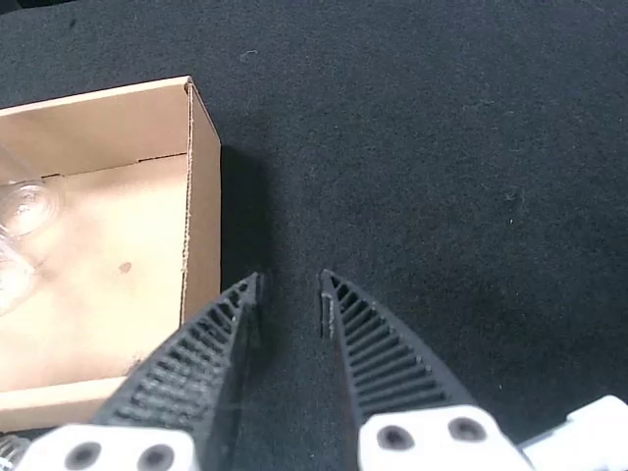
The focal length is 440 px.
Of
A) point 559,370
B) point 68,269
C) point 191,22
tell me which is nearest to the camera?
point 559,370

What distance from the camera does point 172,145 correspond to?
30.6 centimetres

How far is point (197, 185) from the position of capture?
0.244 m

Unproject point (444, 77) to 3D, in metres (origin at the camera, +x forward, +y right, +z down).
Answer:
(0.312, 0.095, -0.107)

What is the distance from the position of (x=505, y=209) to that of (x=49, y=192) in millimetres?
301

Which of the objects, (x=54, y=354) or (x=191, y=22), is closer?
(x=54, y=354)

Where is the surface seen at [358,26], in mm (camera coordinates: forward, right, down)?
(353, 40, -161)

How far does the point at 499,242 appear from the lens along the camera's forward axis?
0.804 feet

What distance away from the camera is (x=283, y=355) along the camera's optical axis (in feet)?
0.773

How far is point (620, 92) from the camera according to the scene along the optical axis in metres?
0.282

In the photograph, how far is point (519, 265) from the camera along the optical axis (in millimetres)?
238

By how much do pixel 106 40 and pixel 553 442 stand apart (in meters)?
0.439

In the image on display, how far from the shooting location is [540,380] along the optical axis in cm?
21.0

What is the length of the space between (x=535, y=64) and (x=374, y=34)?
0.117 m

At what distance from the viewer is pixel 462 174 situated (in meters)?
0.271

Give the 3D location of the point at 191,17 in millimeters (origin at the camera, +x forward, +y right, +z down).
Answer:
(398, -103, -189)

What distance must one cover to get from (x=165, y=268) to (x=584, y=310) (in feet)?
0.756

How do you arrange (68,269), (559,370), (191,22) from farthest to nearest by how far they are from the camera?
(191,22), (68,269), (559,370)

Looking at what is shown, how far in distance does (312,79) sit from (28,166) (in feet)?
0.688

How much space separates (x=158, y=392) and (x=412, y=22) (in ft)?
1.115

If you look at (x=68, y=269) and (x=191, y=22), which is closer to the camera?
(x=68, y=269)

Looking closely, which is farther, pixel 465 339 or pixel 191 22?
pixel 191 22

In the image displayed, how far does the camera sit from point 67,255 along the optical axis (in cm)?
28.8
